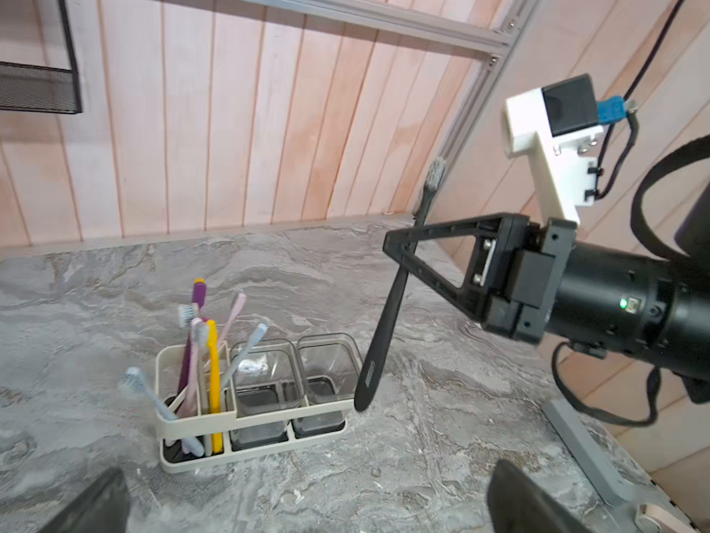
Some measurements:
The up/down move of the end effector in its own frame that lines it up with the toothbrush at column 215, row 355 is 4.5 in down.
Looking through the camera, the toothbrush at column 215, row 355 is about 12.4 in away.
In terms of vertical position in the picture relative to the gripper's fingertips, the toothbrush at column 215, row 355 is further up.
